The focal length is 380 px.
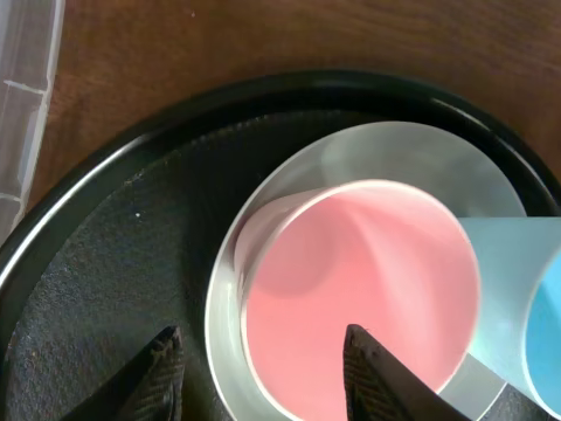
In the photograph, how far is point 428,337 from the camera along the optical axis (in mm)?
135

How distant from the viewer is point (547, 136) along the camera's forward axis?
246 millimetres

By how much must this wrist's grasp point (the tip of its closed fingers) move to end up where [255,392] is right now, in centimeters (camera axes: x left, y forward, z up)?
(0.9, 10.1, -6.0)

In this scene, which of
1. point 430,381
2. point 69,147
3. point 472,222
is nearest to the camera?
point 430,381

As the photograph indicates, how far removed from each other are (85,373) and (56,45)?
5.95 inches

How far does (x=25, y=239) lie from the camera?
15.2 centimetres

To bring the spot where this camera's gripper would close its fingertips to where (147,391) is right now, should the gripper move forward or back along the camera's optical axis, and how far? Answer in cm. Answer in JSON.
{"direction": "back", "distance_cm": 2.8}

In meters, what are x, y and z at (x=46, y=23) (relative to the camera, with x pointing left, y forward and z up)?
(0.100, 0.157, 0.080)

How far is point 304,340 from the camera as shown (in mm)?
193

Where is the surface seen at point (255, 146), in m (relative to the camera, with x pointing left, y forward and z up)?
(0.013, 0.189, 0.032)

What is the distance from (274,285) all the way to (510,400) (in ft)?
0.61

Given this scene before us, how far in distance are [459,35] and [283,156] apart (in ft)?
0.42

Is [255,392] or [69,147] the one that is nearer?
[69,147]

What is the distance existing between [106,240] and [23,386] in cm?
7.7

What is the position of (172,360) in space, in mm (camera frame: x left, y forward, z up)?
(24, 83, -33)

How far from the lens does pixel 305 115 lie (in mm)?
192

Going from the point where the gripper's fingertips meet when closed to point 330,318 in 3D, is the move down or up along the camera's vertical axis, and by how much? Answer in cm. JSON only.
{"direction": "down", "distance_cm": 2.2}

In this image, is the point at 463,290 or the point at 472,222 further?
the point at 472,222

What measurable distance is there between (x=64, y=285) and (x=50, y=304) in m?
0.01

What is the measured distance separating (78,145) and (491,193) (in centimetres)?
21.3

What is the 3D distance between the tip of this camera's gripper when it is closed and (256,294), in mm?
96

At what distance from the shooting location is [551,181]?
8.66 inches

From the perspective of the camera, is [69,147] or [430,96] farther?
[430,96]

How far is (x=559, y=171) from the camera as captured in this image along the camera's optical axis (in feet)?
0.82

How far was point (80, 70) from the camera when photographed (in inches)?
6.53

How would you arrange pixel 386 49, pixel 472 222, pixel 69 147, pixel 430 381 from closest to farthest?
pixel 430 381 < pixel 69 147 < pixel 472 222 < pixel 386 49

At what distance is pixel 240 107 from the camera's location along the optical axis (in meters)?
0.17
